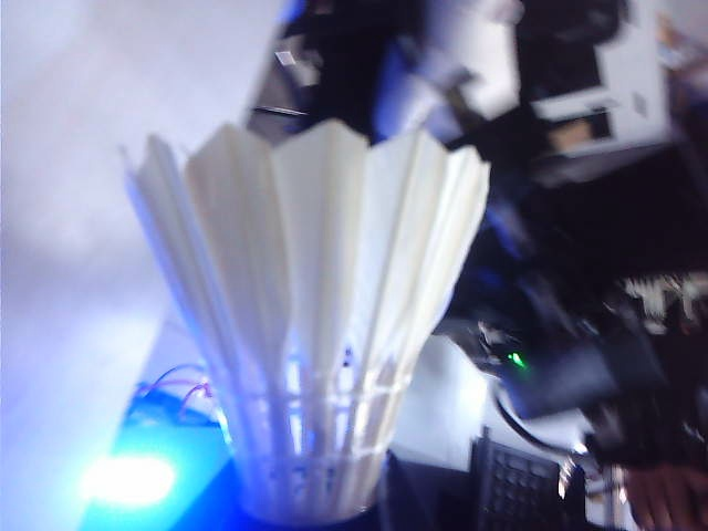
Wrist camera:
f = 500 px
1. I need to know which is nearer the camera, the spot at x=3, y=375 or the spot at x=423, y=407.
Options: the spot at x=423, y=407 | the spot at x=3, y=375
the spot at x=3, y=375
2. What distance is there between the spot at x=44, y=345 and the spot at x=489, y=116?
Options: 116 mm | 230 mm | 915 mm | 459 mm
230 mm
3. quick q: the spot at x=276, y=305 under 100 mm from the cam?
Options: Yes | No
Yes
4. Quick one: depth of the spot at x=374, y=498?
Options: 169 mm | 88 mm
88 mm
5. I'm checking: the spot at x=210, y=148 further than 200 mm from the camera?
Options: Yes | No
No
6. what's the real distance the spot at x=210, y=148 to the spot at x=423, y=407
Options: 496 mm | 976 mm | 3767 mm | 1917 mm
496 mm
